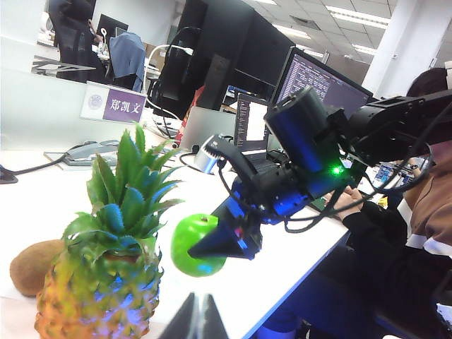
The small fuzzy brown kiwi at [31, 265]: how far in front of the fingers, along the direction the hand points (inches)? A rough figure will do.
7
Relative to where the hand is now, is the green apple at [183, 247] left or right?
left
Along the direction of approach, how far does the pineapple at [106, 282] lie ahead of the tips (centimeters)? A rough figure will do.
11
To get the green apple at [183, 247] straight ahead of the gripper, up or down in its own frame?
down
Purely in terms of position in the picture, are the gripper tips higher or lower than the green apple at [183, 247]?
lower
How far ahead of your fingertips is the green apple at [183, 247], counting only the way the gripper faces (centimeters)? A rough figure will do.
22
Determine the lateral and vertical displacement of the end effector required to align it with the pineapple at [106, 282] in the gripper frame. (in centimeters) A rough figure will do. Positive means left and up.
[9, -12]
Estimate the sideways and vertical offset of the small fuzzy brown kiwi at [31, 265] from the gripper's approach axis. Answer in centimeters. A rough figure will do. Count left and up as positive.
[20, -17]
